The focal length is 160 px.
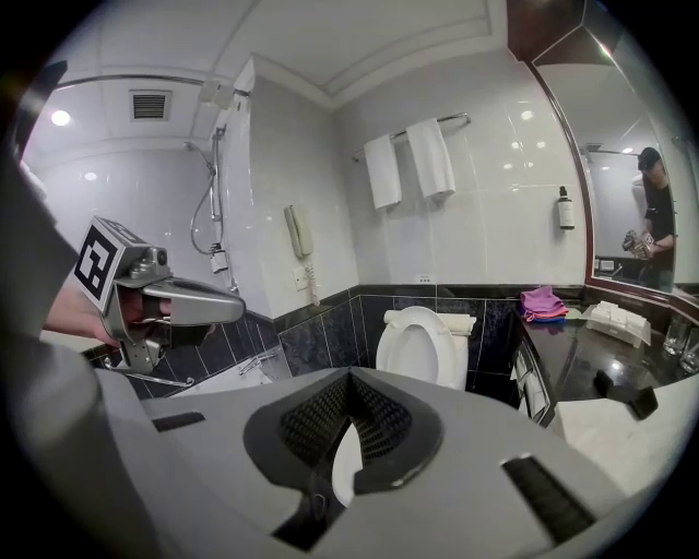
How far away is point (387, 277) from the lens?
89.5 centimetres

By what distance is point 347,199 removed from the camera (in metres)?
0.923

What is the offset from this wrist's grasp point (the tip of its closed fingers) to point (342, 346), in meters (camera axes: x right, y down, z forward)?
(-0.041, 0.306, 0.797)

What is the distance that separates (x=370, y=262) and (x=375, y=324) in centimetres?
39.3

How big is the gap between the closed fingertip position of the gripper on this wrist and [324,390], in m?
0.028

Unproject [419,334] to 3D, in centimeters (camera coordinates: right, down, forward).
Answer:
(28.5, 21.1, 63.7)

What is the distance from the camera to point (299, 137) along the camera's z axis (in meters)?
0.642

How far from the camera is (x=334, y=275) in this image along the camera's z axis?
0.861 m

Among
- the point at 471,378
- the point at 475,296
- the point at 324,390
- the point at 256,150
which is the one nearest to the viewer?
the point at 324,390

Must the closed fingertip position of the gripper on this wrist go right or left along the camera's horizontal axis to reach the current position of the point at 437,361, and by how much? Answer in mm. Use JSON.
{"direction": "right", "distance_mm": 357}

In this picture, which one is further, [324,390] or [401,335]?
[401,335]

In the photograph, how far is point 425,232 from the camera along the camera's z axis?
0.715 meters

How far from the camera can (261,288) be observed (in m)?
0.593

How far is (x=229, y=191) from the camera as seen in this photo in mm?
642

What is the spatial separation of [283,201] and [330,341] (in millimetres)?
695

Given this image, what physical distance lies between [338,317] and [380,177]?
28.88 inches

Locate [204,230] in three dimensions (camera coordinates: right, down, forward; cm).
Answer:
(-92.4, -33.3, 82.0)

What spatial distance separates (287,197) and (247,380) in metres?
1.113

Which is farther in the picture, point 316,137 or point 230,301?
point 316,137

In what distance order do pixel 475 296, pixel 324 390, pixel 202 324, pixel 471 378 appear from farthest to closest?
pixel 471 378 → pixel 475 296 → pixel 202 324 → pixel 324 390

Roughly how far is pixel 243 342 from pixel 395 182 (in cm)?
143.1

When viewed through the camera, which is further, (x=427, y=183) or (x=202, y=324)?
(x=427, y=183)

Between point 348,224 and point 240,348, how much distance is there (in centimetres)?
121.2

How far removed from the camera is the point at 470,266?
631 mm

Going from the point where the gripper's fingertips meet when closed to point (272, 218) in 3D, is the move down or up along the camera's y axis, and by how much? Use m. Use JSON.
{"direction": "up", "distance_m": 0.304}

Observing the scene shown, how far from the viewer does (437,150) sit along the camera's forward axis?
51.0 cm

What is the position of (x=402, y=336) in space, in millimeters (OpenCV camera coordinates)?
(223, 231, 680)
